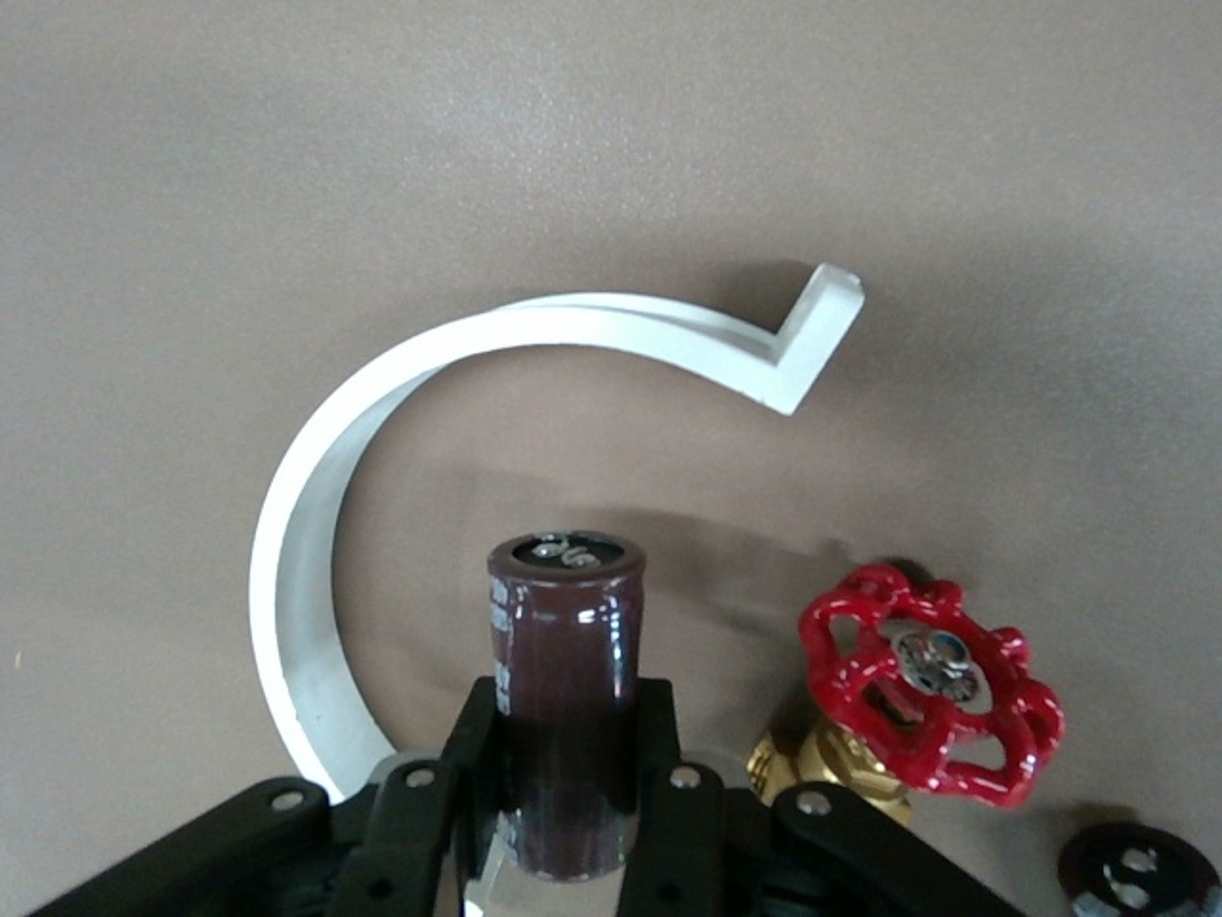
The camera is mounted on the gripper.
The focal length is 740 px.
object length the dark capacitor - 65 mm
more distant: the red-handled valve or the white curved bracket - the white curved bracket
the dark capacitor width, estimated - 26 mm
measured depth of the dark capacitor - 132 mm
